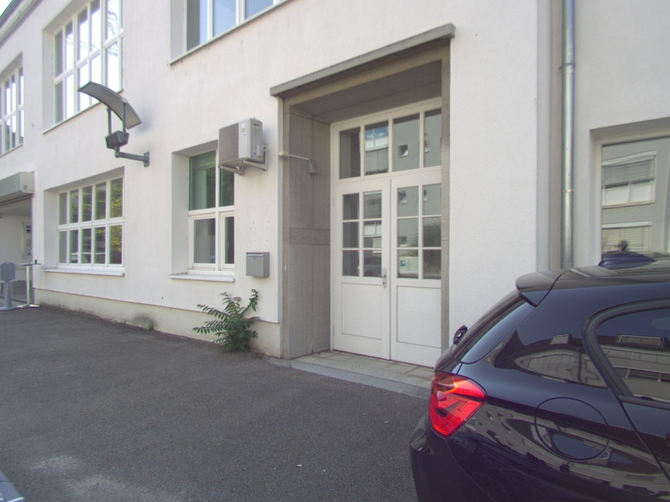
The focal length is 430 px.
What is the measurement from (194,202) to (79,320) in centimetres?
390

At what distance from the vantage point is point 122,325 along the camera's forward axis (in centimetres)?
833

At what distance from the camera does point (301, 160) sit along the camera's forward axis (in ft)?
18.9

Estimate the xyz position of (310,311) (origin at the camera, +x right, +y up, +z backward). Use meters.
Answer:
(-0.34, -0.80, -5.88)

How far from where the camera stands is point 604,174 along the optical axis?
4.21 meters

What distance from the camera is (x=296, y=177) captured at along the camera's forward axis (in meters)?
5.73

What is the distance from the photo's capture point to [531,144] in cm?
375

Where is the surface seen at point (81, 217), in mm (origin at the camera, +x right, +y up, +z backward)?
(-7849, 1024, -12925)

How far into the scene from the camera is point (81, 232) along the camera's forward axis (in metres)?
10.6

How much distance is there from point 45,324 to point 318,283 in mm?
6353

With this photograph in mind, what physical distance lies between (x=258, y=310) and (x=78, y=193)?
7.59 meters

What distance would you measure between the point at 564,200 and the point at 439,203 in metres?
5.38

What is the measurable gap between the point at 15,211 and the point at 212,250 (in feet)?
40.3

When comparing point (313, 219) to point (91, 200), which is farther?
point (91, 200)

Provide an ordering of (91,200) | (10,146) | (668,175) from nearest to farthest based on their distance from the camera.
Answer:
(668,175) < (91,200) < (10,146)

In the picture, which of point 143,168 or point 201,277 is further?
point 143,168

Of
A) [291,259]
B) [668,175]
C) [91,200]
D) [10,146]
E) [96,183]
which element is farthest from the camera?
[10,146]

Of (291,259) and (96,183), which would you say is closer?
(291,259)

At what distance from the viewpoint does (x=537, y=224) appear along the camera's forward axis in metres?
3.73

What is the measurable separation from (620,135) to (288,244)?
3.79 m

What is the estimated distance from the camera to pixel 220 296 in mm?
6447

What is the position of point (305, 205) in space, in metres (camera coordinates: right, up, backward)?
(-0.42, 0.61, -5.83)

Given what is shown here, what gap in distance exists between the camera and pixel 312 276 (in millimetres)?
5904
